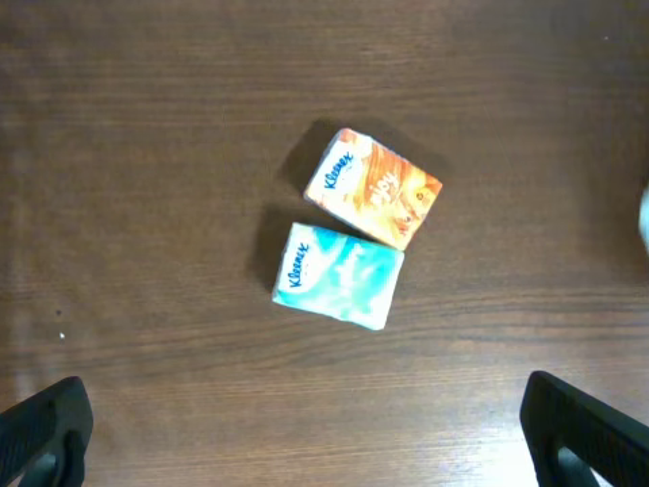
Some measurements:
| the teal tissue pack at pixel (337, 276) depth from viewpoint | 11 inches |
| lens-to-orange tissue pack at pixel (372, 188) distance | 11 inches |
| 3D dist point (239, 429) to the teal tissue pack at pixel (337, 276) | 5 inches |
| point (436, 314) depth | 12 inches |
